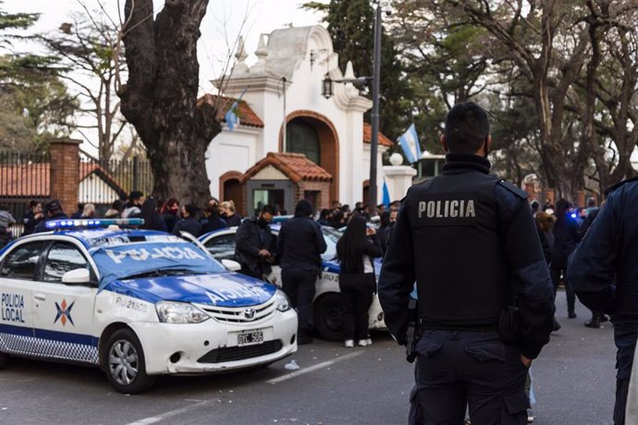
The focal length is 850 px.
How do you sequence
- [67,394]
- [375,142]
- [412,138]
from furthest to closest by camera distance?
[412,138]
[375,142]
[67,394]

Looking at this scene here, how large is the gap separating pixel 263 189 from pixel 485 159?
18591 mm

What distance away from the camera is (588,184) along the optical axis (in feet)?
261

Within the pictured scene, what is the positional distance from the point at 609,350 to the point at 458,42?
2677 cm

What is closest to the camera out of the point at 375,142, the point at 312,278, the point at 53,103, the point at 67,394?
the point at 67,394

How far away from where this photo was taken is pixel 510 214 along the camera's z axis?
145 inches

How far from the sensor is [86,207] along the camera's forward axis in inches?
578

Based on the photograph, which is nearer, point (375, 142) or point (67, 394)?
point (67, 394)

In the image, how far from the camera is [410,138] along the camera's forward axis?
83.6ft

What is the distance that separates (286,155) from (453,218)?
769 inches

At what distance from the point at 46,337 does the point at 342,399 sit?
308 centimetres

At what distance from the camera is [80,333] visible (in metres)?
8.16

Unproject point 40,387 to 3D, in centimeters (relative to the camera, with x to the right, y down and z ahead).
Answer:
(-270, 170, 820)

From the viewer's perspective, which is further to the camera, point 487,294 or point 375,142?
point 375,142

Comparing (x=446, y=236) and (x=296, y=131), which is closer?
(x=446, y=236)

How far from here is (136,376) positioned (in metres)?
7.71

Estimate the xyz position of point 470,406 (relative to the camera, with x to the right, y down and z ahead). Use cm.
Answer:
(65, 84, 366)

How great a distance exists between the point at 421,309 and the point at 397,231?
0.40 m

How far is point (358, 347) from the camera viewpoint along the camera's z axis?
10406 mm

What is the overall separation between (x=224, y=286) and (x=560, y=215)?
6637 mm

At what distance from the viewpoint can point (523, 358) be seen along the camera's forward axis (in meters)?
3.67

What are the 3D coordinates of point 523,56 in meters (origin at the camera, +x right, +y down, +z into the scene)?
(6.44, -4.90, 26.64)

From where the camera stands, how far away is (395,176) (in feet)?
94.4
